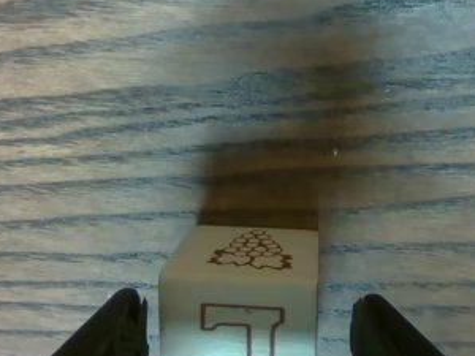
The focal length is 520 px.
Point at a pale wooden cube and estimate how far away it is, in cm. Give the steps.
Pixel: (238, 280)
Opposite edges: (161, 318), (316, 323)
Size in the image = sqrt((316 - 161)^2 + (323 - 318)^2) = 155 px
Actual size ≈ 3.0 cm
Depth = focal length * actual size / size in the image = 520 * 3.0 / 155 = 10.1 cm
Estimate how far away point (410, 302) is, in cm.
12.4
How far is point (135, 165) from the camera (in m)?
0.13
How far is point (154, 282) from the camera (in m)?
0.13
